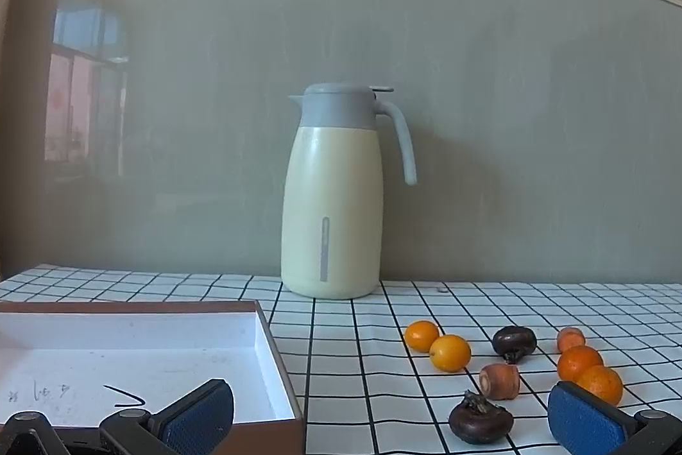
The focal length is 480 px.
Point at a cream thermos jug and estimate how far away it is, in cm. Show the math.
Pixel: (333, 177)
Opposite edges: (342, 298), (357, 85)
Span in pixels = sqrt((357 - 342)^2 + (298 - 85)^2) = 214 px
Actual span ≈ 26.9 cm
Distance from the camera = focal length * actual span / span in pixels = 480 * 26.9 / 214 = 60.3 cm
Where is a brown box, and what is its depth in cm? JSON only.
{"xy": [6, 359], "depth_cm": 32.3}
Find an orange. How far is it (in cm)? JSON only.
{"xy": [611, 386], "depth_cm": 34.3}
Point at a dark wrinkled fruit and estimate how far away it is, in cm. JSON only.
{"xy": [512, 342], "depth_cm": 44.4}
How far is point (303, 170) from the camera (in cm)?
58.1
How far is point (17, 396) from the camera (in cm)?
27.7
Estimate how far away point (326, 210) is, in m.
0.578
